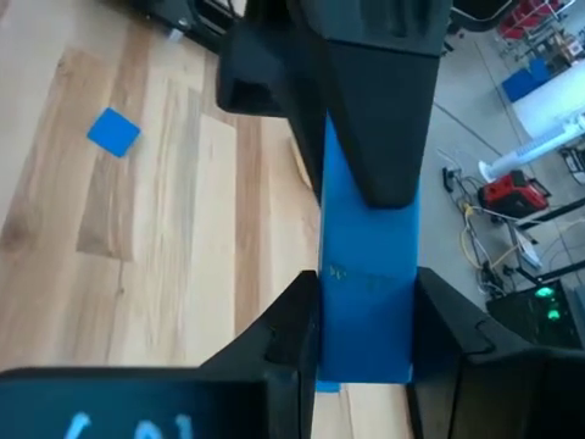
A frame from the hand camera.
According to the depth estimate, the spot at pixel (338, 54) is 8.7 cm from the camera.
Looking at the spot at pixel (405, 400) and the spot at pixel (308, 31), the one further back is the spot at pixel (405, 400).
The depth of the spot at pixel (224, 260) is 36.6 cm.
